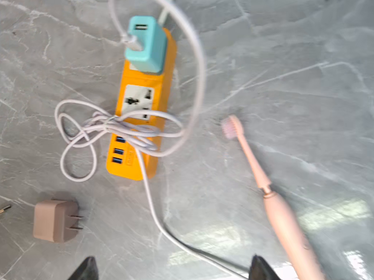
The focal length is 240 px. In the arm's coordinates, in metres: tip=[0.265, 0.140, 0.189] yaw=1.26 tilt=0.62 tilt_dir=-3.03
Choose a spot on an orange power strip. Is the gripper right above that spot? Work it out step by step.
Orange power strip: pixel (131, 167)
Going straight down, the gripper lands at: (220, 197)
Offset right in the image ≈ -0.091 m
Offset up in the image ≈ 0.029 m
Image right, in the arm's axes = (cos(yaw), sin(yaw)) = (cos(1.26), sin(1.26)) = (0.306, 0.952)
Image up, in the arm's axes = (-sin(yaw), cos(yaw)) = (-0.952, 0.306)
Move = offset right × image right + offset up × image up = -0.091 × (0.306, 0.952) + 0.029 × (-0.952, 0.306) = (-0.055, -0.078) m
Target = tip + move = (0.265, 0.140) + (-0.055, -0.078) = (0.210, 0.062) m
Length of the move = √((-0.055)² + (-0.078)²) = 0.095 m
Lined up (within 0.02 m)? 0.095 ≥ 0.02, so no
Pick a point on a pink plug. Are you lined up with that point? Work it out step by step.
Pink plug: pixel (53, 219)
Going straight down, the gripper lands at: (220, 197)
Offset right in the image ≈ -0.191 m
Offset up in the image ≈ -0.031 m
Image right, in the arm's axes = (cos(yaw), sin(yaw)) = (cos(1.26), sin(1.26)) = (0.306, 0.952)
Image up, in the arm's axes = (-sin(yaw), cos(yaw)) = (-0.952, 0.306)
Move = offset right × image right + offset up × image up = -0.191 × (0.306, 0.952) + (-0.031) × (-0.952, 0.306) = (-0.029, -0.191) m
Target = tip + move = (0.265, 0.140) + (-0.029, -0.191) = (0.236, -0.051) m
Length of the move = √((-0.029)² + (-0.191)²) = 0.193 m
Lined up (within 0.02 m)? 0.193 ≥ 0.02, so no
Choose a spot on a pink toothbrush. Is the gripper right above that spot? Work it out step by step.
Pink toothbrush: pixel (281, 219)
Going straight down, the gripper lands at: (220, 197)
Offset right in the image ≈ 0.059 m
Offset up in the image ≈ -0.014 m
Image right, in the arm's axes = (cos(yaw), sin(yaw)) = (cos(1.26), sin(1.26)) = (0.306, 0.952)
Image up, in the arm's axes = (-sin(yaw), cos(yaw)) = (-0.952, 0.306)
Move = offset right × image right + offset up × image up = 0.059 × (0.306, 0.952) + (-0.014) × (-0.952, 0.306) = (0.031, 0.052) m
Target = tip + move = (0.265, 0.140) + (0.031, 0.052) = (0.296, 0.192) m
Length of the move = √(0.031² + 0.052²) = 0.061 m
Lined up (within 0.02 m)? 0.061 ≥ 0.02, so no
